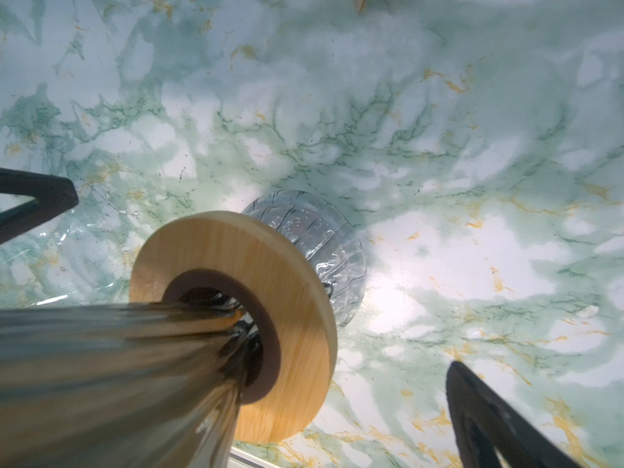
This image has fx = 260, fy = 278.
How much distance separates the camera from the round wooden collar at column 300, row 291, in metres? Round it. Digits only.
0.09
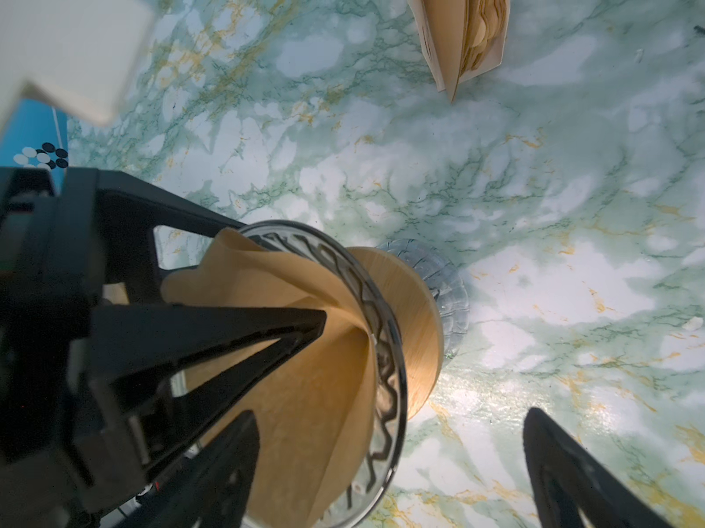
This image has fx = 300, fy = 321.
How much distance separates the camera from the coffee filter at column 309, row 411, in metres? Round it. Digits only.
0.14
